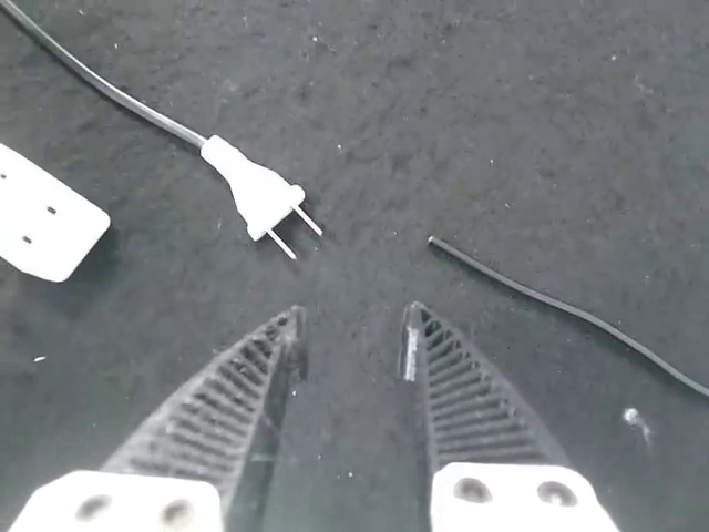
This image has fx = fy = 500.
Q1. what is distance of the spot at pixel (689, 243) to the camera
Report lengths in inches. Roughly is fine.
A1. approximately 8 in

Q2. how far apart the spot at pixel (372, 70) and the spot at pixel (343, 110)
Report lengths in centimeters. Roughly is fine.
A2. approximately 2 cm

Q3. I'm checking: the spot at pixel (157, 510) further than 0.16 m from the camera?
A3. no

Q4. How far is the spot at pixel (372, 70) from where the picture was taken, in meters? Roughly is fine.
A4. approximately 0.20 m

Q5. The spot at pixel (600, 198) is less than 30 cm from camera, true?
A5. yes

